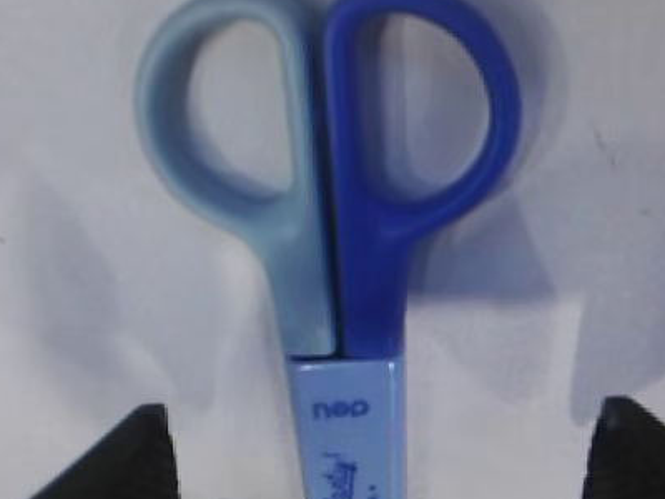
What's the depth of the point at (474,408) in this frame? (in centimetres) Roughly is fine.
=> approx. 13 centimetres
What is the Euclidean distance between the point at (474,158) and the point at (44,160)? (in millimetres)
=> approx. 63 millimetres
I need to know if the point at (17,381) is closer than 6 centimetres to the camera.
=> no
